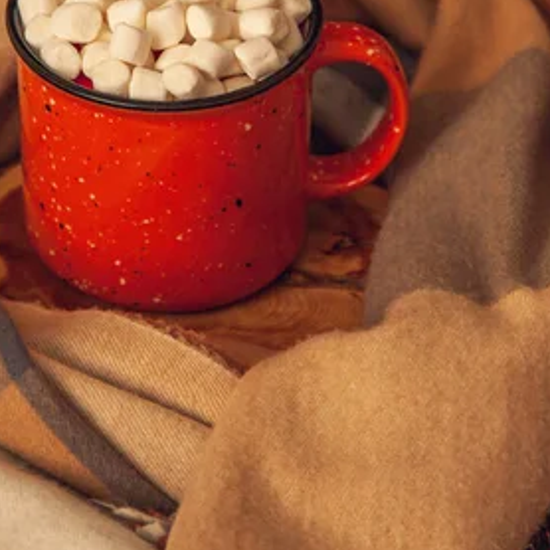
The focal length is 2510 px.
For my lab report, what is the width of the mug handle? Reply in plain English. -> Looks like 1.3 inches.
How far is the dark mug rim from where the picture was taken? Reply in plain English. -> It's about 27.2 inches away.
